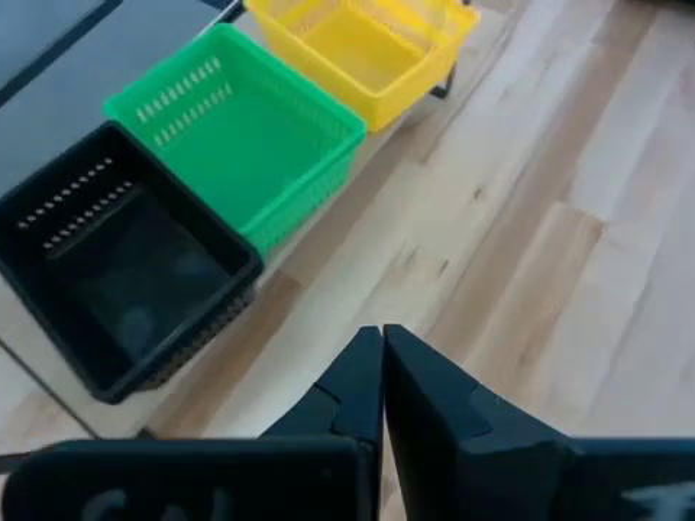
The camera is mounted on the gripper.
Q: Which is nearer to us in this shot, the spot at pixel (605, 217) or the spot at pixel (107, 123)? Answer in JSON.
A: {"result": "spot at pixel (107, 123)"}
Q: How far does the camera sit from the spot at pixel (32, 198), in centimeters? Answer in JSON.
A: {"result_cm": 29.9}
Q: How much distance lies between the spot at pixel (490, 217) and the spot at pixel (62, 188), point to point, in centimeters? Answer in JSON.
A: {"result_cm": 32.3}
